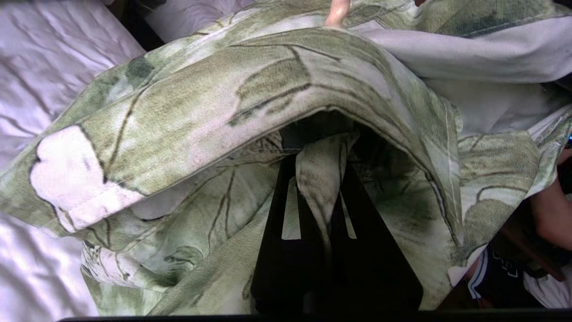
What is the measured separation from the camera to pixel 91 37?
0.704 metres

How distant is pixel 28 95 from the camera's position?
1.585ft

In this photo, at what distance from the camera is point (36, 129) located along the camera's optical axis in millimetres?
448

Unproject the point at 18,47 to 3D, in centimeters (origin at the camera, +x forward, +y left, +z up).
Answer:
(55.2, 51.1, 22.6)

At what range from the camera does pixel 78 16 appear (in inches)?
29.09

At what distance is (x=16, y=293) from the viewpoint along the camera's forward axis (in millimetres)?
300

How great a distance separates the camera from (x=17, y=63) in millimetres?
520

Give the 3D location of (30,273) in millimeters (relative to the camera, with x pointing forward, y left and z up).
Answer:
(317, 282, -120)

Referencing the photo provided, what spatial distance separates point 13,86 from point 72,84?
9.0 centimetres

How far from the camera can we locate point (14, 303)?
0.966 feet

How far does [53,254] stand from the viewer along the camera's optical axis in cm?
34.1

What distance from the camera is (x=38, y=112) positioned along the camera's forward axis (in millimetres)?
470

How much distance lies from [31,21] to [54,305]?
0.633m

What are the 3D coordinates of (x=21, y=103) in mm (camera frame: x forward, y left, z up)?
(466, 429, 101)

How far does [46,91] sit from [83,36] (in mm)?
263
